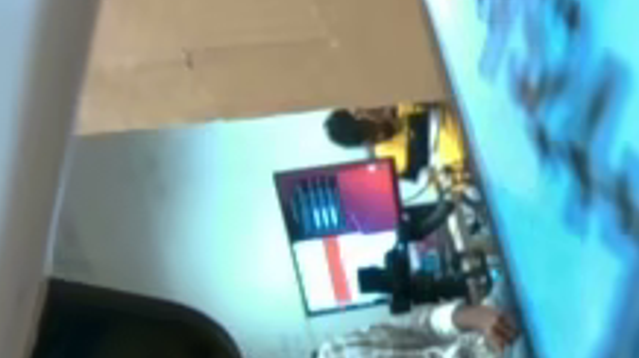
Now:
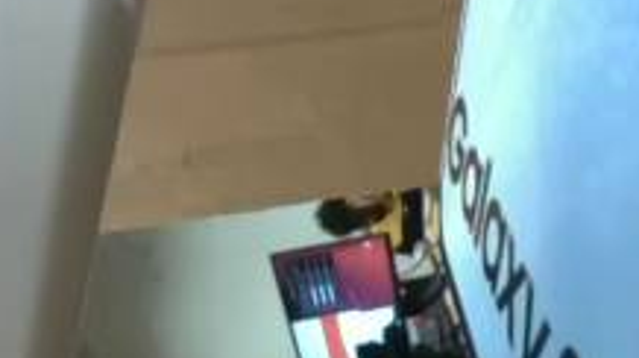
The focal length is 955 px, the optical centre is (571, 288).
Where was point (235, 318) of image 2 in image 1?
[238, 234]
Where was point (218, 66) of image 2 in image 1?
out of view
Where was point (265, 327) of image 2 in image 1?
[267, 245]
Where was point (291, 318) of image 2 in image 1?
[293, 238]
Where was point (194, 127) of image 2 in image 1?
[198, 29]
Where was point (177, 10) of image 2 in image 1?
out of view
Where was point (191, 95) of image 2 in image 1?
out of view
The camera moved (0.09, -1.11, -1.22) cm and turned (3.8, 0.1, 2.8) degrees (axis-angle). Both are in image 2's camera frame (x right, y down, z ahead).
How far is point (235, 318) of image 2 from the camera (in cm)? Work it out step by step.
In image 1: (238, 234)
Lens distortion: small
Corrected for the turn = (238, 234) rotated by (-3.8, -0.1, -2.8) degrees = (236, 314)
Parallax in y = 314 - 318 = -4 px, too small to triangulate
Depth ~ 365.0 cm
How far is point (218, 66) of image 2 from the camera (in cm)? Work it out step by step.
In image 1: out of view, so can't triangulate
Depth ~ 89.1 cm
